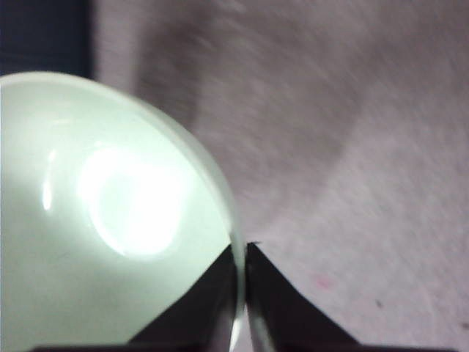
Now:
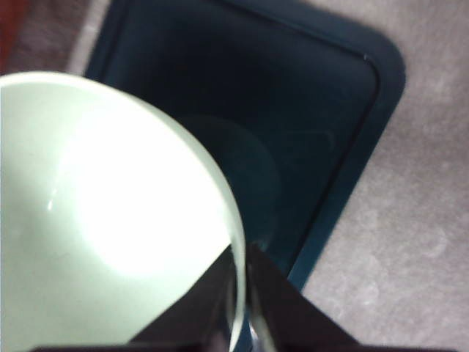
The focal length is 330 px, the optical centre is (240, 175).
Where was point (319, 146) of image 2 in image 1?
[58, 17]
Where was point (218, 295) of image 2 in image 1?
on the gripper
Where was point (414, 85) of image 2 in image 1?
out of view
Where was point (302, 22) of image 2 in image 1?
out of view
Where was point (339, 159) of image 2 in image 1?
[74, 23]
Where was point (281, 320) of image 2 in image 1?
on the gripper
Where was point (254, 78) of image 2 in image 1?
out of view
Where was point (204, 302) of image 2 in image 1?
on the gripper
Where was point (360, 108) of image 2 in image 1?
out of view
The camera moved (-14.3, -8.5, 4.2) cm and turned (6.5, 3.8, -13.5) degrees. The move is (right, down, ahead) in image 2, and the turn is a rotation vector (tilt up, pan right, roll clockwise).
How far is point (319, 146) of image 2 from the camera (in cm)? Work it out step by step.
Match in image 1: (58, 17)
Lens distortion: small
With the camera's turn undone = (58, 17) rotated by (-6.5, -3.8, 13.5) degrees = (77, 17)
Parallax in x = 77 - 319 = -242 px
Pixels from centre = 77 - 240 = -163 px
Depth = (focal length · move right - pixels from centre · move ahead) / parallax = (330 · (-14.3) - (-163) · 4.2) / (-242) = (-4719 - (-684.6)) / (-242) = -4034.4 / (-242) = 16.7 cm
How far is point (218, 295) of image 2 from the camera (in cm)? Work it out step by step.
Match in image 1: it moves with the camera, so can't triangulate
Depth by eye ≈ 8.6 cm
